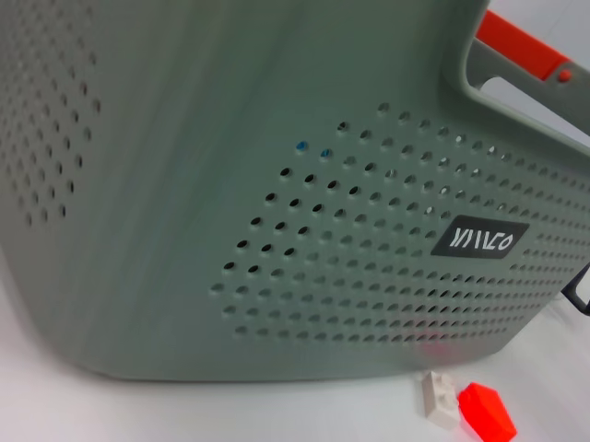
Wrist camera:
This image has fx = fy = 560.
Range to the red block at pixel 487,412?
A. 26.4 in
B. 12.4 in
B

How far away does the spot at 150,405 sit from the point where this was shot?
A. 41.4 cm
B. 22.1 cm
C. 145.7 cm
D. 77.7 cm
B

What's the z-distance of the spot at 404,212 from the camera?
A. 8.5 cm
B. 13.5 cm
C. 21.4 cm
C

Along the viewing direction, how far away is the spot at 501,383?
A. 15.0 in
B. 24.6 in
A

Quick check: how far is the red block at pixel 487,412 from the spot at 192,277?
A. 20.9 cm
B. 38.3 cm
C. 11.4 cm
A

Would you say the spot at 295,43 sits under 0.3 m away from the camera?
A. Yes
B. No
A

